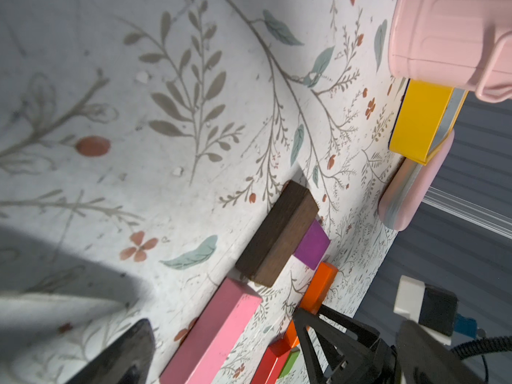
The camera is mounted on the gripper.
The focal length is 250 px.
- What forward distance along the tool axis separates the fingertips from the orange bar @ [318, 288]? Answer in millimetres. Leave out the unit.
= 126
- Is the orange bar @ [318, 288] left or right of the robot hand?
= right
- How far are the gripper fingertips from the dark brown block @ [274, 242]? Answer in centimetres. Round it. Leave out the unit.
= 5
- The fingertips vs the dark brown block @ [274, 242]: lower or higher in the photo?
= lower
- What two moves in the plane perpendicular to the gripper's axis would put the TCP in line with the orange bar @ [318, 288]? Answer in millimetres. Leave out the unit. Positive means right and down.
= 43, 112
